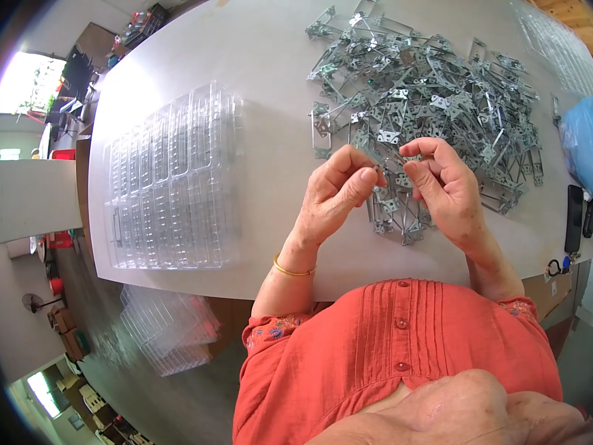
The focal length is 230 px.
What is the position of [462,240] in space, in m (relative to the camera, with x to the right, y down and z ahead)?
(0.181, 0.019, 0.201)

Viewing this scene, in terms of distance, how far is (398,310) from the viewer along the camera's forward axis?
0.239 meters

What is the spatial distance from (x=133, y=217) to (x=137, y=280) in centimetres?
22.9

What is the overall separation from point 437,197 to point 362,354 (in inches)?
7.36

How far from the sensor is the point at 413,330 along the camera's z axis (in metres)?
0.218

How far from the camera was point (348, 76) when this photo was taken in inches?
13.17

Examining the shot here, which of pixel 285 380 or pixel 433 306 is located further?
pixel 433 306

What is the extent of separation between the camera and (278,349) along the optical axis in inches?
10.19

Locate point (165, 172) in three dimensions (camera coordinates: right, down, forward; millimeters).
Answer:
(-275, -104, 408)

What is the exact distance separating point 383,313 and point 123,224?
59.8cm

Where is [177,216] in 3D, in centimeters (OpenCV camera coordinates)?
(-23.4, -1.3, 40.4)

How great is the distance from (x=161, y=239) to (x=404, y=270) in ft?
1.588

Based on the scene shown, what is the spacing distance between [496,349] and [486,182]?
299mm

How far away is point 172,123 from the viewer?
1.263ft

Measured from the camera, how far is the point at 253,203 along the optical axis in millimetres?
429

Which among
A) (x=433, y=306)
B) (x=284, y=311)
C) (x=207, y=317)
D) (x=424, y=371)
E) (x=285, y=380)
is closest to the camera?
(x=424, y=371)

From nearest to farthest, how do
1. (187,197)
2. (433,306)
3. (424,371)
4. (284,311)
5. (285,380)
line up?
(424,371), (285,380), (433,306), (284,311), (187,197)

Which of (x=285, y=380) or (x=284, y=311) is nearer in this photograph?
(x=285, y=380)

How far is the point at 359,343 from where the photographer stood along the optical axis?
0.215 m

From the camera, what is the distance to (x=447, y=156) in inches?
7.59

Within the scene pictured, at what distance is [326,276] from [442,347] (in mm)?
244

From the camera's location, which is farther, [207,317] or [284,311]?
[207,317]

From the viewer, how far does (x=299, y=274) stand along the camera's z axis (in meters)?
0.326
